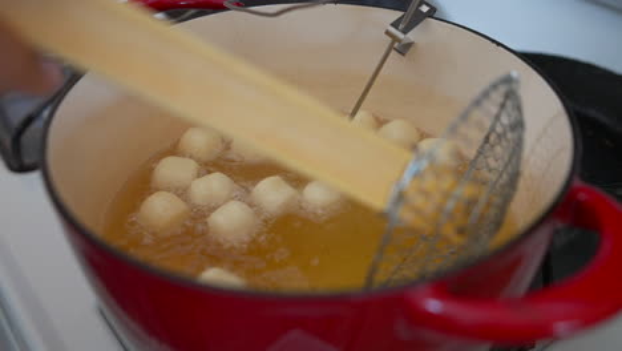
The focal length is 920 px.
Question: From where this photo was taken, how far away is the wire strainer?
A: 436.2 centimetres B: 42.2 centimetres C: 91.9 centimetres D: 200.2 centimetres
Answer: B

